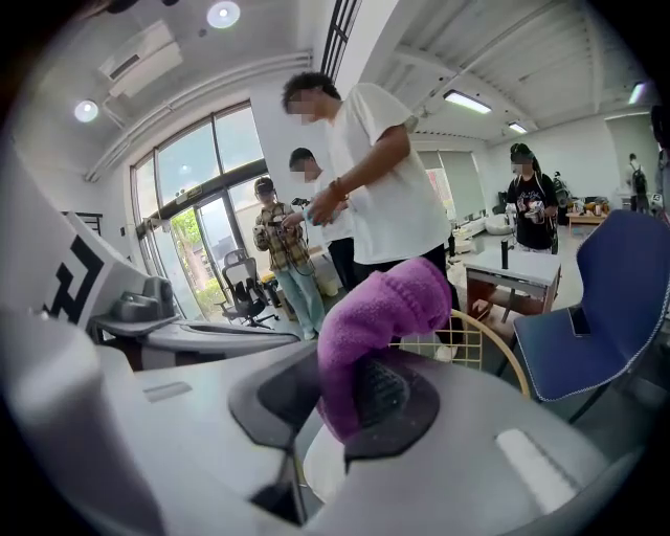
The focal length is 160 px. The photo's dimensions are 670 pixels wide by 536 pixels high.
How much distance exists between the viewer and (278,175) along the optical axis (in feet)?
8.002

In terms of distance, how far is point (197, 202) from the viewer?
2.373 metres

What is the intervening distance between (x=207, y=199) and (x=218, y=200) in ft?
0.724

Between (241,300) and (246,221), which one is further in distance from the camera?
(246,221)

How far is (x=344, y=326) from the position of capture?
78 mm

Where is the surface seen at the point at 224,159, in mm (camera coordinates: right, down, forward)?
(-2247, -2063, 2371)

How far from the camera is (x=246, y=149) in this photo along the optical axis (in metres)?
2.428

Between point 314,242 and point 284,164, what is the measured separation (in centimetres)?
150.8

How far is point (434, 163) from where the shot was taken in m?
3.192

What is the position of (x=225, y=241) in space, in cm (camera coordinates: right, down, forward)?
(-220.4, -45.1, 268.2)

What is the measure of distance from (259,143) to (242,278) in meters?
2.661

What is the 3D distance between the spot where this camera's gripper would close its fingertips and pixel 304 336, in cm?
176.9

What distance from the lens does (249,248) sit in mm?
2789

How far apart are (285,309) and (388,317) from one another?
7.148ft

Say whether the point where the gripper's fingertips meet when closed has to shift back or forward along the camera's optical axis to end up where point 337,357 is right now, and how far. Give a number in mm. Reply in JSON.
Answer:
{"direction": "back", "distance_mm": 30}

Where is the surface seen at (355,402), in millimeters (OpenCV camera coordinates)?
(11, 89, 83)

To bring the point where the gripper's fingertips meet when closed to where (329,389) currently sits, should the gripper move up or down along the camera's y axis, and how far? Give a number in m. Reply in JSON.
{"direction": "down", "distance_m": 0.021}

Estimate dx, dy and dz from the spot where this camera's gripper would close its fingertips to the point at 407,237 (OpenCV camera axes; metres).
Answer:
(0.251, -0.150, 0.424)

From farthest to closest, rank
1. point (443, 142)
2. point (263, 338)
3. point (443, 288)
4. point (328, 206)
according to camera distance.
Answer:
point (443, 142), point (328, 206), point (263, 338), point (443, 288)

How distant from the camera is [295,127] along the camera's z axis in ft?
7.609

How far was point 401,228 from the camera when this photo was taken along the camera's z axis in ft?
1.747

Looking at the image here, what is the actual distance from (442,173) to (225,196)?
16.280ft

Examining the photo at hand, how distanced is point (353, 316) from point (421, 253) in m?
0.541

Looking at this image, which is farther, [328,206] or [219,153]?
[219,153]

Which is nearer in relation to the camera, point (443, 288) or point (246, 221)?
point (443, 288)

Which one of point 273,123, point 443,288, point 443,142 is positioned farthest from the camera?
point 443,142

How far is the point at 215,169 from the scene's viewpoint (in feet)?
7.733
